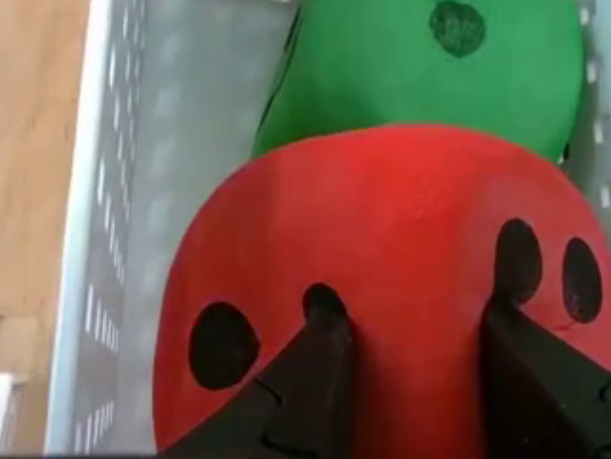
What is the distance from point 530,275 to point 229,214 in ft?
0.190

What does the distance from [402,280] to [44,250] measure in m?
0.145

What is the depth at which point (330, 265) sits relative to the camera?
102 millimetres

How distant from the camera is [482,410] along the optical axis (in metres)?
0.089

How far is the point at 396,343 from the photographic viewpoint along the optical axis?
0.092 metres

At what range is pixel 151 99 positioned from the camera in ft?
0.713

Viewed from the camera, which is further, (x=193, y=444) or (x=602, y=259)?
(x=602, y=259)

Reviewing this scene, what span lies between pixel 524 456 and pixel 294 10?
0.647ft

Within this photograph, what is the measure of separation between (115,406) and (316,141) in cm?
12.4

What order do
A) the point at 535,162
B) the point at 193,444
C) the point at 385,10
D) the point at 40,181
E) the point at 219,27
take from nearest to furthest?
the point at 193,444 < the point at 535,162 < the point at 385,10 < the point at 40,181 < the point at 219,27

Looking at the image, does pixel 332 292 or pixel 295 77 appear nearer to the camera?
pixel 332 292

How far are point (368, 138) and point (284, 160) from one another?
0.018 metres

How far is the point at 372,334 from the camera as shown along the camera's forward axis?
9.4 cm

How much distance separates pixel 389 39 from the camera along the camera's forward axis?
0.155 metres

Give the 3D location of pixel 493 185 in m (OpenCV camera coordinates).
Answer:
(0.033, -0.008, 0.104)

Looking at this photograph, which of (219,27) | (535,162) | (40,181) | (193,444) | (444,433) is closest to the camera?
(193,444)

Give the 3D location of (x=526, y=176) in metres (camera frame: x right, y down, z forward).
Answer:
(0.041, -0.010, 0.111)

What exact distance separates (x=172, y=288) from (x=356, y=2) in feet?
0.282

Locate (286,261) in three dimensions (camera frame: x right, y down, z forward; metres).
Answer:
(-0.003, 0.006, 0.109)

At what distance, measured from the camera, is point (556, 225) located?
0.379 ft

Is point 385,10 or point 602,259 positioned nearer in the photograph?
point 602,259

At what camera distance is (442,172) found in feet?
0.328

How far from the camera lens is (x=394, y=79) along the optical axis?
0.500ft
